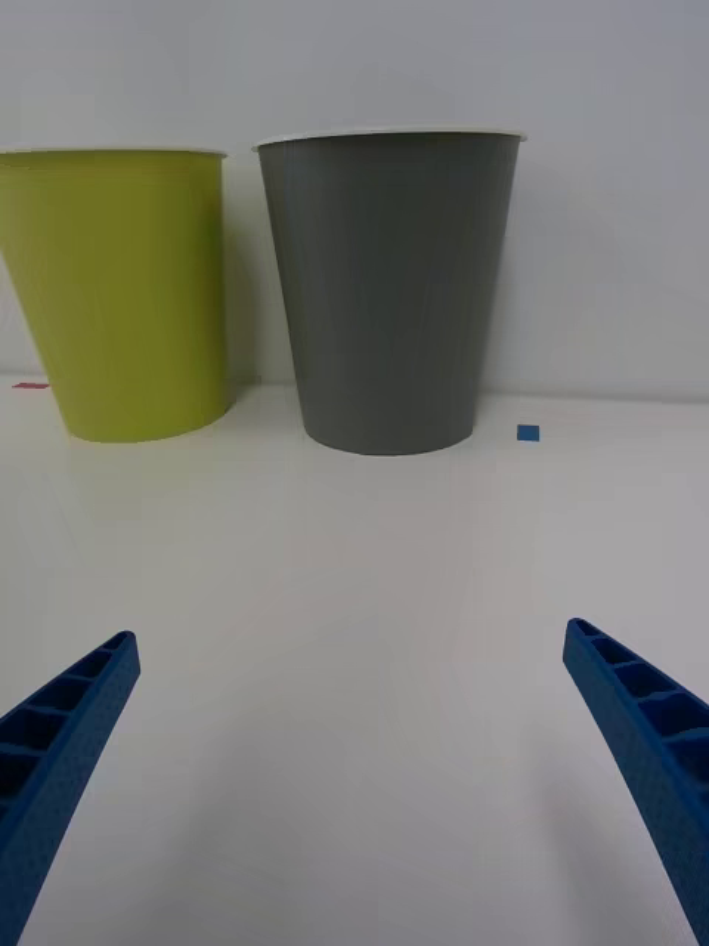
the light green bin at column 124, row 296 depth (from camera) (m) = 0.453
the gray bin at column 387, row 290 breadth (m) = 0.163
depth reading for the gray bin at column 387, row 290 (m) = 0.403
